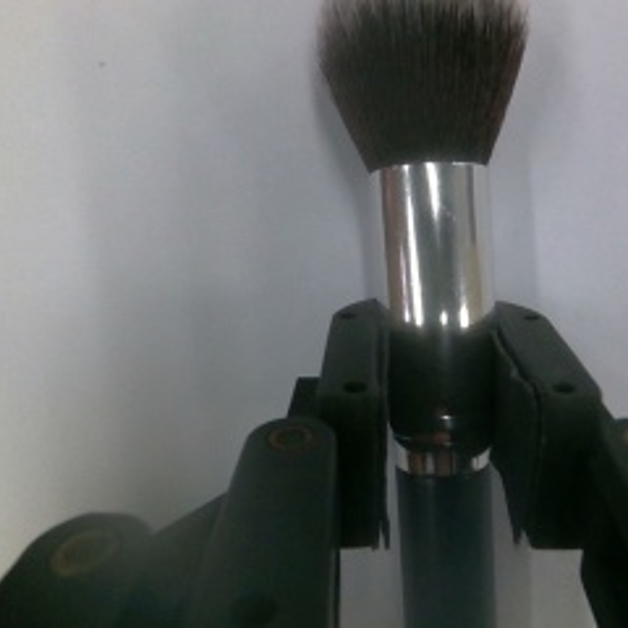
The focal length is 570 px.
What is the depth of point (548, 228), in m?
0.11
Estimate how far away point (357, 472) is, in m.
0.07
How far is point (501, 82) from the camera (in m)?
0.08
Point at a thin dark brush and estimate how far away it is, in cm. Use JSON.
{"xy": [419, 58], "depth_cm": 7.9}
